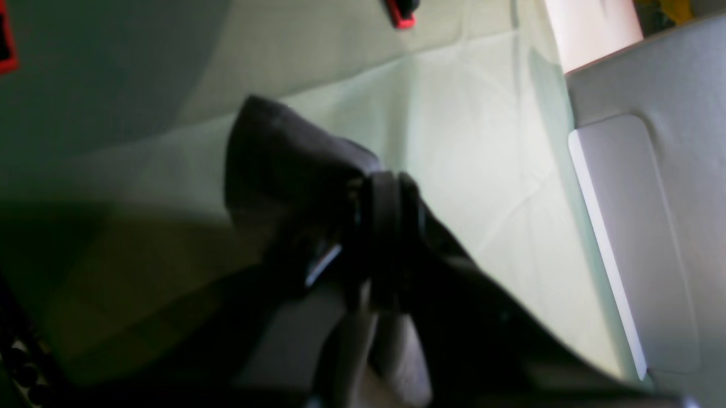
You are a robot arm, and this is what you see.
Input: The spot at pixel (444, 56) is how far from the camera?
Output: 0.417 m
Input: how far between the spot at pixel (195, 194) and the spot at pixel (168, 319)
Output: 0.081 m
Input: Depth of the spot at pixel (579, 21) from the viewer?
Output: 0.727 m
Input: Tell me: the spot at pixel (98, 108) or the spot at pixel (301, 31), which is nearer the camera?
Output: the spot at pixel (98, 108)
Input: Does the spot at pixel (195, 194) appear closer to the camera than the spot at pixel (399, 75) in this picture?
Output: yes
